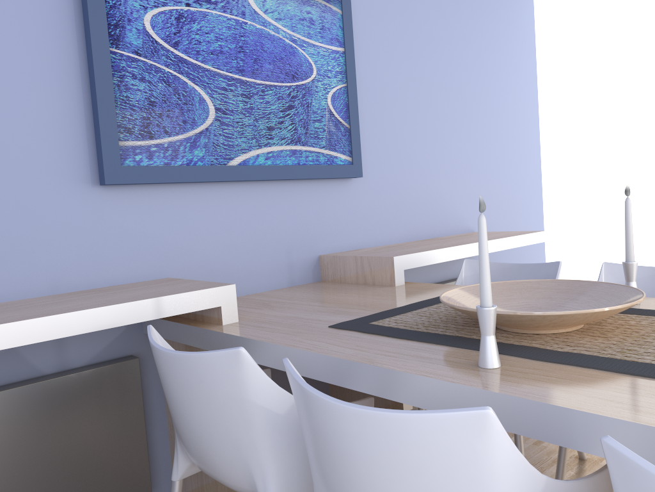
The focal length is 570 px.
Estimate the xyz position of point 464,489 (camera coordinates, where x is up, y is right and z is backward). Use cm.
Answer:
(-33, 19, -77)

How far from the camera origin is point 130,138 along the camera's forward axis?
1980 mm

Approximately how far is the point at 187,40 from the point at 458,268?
2047 millimetres

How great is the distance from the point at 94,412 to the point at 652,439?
167 cm

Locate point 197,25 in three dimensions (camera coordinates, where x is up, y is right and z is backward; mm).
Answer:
(834, -494, -2153)

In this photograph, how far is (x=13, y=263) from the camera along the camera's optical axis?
5.89 ft

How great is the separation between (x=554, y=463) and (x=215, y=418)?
1580 mm

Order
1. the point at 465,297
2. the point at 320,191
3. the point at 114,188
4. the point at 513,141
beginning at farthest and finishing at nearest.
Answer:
the point at 513,141 > the point at 320,191 > the point at 114,188 > the point at 465,297

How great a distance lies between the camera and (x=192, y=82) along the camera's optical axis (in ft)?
7.02

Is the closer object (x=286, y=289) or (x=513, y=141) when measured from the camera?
(x=286, y=289)

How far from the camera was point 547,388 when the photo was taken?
3.28 feet

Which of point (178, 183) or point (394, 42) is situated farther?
point (394, 42)

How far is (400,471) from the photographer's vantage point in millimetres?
809

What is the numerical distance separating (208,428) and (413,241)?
2.01 metres

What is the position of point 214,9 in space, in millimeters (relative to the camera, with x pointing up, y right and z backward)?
(916, -439, -2203)

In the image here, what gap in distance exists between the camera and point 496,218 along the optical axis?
3.69 metres

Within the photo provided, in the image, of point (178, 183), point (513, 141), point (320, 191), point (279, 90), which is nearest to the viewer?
point (178, 183)

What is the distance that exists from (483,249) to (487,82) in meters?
2.79

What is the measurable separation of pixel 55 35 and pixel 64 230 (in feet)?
2.11

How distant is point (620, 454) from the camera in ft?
1.97

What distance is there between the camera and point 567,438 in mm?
911

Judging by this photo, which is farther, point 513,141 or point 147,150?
point 513,141

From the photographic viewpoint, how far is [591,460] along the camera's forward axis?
2.22 metres
